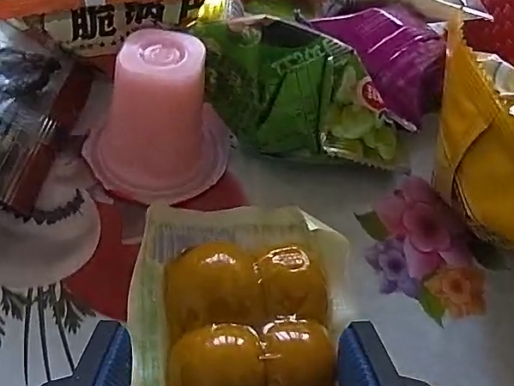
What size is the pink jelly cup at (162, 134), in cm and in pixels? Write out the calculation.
Actual size ≈ 5.3 cm
Edges: (138, 200), (198, 39)
Apparent size = √((198 − 138)² + (200 − 39)²) = 172 px
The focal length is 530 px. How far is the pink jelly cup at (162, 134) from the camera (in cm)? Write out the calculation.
Depth = focal length × actual size ÷ apparent size = 530 × 5.3 ÷ 172 = 16.3 cm
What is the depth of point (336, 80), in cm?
16.4
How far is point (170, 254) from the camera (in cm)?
14.6
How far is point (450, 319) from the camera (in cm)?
15.6
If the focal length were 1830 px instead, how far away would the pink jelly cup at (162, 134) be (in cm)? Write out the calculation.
Depth = focal length × actual size ÷ apparent size = 1830 × 5.3 ÷ 172 = 56.4 cm
